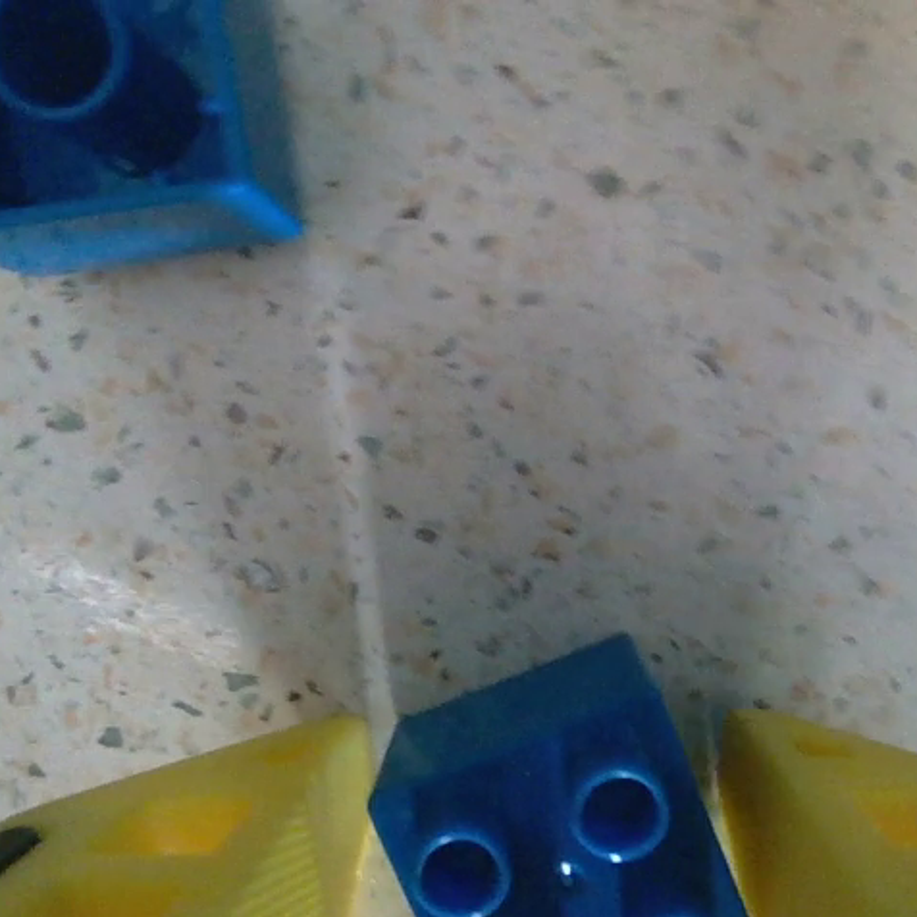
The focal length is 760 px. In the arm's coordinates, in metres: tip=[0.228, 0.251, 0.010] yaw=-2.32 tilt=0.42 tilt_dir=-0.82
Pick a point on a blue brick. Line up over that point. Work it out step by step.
Blue brick: at (559, 819)
Where the gripper would land: (543, 750)
Offset right in the picture ≈ 0.001 m
Offset up in the picture ≈ 0.001 m
Picture right, in the arm's axes = (cos(yaw), sin(yaw)) = (cos(-2.32), sin(-2.32)) = (-0.681, -0.732)
Picture up, in the arm's axes = (-sin(yaw), cos(yaw)) = (0.732, -0.681)
Move = offset right × picture right + offset up × picture up = 0.001 × (-0.681, -0.732) + 0.001 × (0.732, -0.681) = (0.000, -0.001) m
New position = tip + move = (0.228, 0.251) + (0.000, -0.001) = (0.228, 0.250) m
Length of the move = √(0.000² + (-0.001)²) = 0.001 m
Lined up before the move (within 0.02 m)? 0.001 < 0.02, so yes
